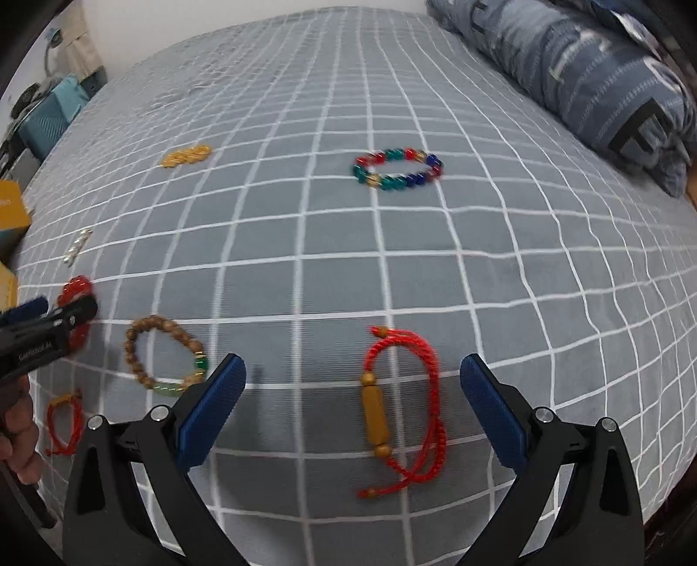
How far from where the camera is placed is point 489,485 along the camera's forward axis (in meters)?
0.099

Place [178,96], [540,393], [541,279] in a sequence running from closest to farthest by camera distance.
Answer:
[540,393] → [541,279] → [178,96]

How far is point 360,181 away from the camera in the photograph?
19.2cm

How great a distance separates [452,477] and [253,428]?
10.4cm

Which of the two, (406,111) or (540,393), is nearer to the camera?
(540,393)

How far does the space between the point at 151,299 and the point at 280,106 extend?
0.894ft

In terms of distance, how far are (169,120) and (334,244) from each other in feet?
1.309

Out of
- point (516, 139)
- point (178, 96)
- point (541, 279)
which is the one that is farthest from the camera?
point (178, 96)

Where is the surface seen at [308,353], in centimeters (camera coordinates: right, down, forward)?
(-2.5, 3.6, 13.4)

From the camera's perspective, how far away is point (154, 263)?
15.7 cm

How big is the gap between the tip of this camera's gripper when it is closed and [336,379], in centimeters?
1.6

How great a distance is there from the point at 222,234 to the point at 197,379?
0.324ft

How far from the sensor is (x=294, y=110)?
0.266 metres

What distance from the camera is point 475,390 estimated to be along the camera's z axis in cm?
9.7

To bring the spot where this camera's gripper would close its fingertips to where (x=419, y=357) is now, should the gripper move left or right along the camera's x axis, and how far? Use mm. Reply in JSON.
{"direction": "right", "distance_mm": 32}

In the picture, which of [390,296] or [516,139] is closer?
[390,296]

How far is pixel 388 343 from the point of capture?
0.137 m

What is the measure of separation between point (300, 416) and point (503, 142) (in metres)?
0.310

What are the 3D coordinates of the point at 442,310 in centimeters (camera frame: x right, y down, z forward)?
(4.8, 1.5, 14.5)

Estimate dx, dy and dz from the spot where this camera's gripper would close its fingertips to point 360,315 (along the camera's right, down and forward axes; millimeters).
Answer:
(1, -20, 15)

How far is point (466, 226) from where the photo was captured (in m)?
0.172

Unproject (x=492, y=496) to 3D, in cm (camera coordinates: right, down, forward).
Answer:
(7.3, 11.4, 9.5)

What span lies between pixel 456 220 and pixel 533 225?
2.68 inches

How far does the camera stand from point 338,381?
0.128 metres

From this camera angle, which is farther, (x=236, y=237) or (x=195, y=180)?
(x=195, y=180)

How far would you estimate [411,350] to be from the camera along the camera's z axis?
13.5cm

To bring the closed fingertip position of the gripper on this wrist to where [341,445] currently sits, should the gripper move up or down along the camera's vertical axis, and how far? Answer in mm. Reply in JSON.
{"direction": "down", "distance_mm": 42}
